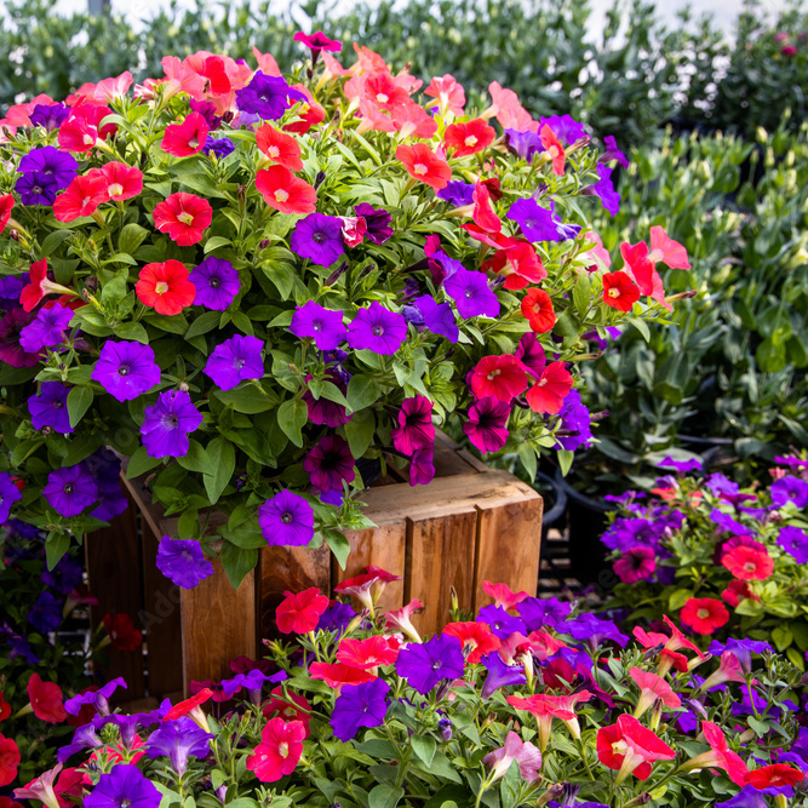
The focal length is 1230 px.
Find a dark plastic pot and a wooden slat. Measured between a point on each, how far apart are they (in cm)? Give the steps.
Dark plastic pot: pixel (585, 534), depth ~ 158.4 cm
Wooden slat: pixel (119, 592), depth ~ 126.2 cm
Gap across the image ~ 56.4 cm
Depth gap = 158.4 - 126.2 = 32.2 cm
Total distance = sqrt(gap across the image**2 + depth gap**2) = sqrt(56.4**2 + 32.2**2) = 64.9 cm
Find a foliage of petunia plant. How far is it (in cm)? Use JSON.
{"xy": [258, 294], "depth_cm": 99.2}
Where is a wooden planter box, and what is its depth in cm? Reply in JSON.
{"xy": [242, 617], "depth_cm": 104.3}
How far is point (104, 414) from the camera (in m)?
0.98
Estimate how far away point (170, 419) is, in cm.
90.3
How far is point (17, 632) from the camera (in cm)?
114.4
